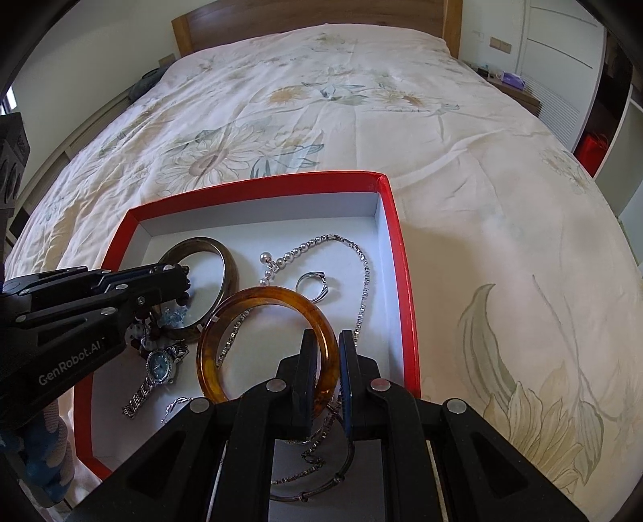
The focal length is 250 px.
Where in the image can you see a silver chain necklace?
(363,264)

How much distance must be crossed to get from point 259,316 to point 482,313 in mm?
135

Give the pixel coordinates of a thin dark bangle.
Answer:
(319, 490)

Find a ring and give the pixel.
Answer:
(314, 285)

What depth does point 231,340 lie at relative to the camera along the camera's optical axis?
0.13m

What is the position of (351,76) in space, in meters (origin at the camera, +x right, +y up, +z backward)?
(0.047, 0.398, -0.380)

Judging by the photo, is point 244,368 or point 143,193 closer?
point 244,368

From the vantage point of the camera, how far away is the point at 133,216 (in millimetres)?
158

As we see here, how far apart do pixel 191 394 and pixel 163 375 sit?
0.02 meters

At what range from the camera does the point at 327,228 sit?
6.45 inches

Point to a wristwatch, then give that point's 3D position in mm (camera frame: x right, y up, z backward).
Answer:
[160, 366], at (-106, -58, -123)

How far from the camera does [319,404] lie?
10.4cm

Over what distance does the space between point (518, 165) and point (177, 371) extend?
349 mm

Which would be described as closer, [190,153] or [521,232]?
[521,232]

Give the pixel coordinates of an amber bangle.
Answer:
(273, 294)

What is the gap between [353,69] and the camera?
422mm

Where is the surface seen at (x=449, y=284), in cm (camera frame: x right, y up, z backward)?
(7.6, -0.6, -14.2)

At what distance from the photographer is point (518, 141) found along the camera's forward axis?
21.6 centimetres

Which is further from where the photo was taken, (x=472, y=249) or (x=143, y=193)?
(x=143, y=193)

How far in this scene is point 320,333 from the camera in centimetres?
11.3

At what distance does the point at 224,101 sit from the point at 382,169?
0.38m

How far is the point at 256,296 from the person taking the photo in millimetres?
130
